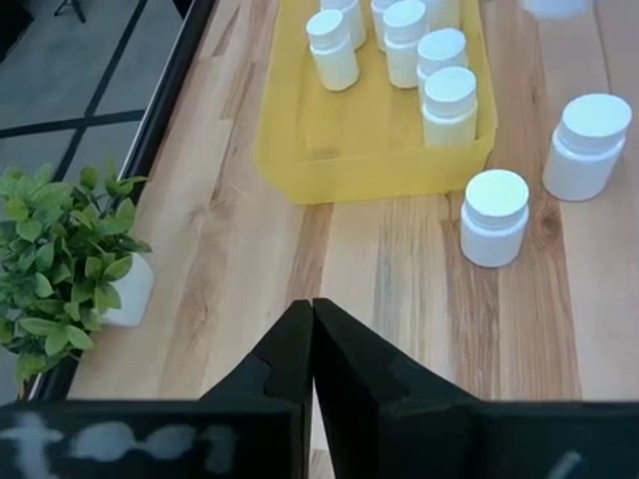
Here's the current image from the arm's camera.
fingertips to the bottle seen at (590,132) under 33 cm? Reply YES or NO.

YES

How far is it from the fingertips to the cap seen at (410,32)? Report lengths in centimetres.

Something like 34.0 cm.

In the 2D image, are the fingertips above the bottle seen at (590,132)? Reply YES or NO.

NO.

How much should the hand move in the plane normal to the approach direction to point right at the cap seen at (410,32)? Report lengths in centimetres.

Go 10.3 cm right and 10.0 cm up.

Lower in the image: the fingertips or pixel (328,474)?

In the image, pixel (328,474) appears lower than the fingertips.

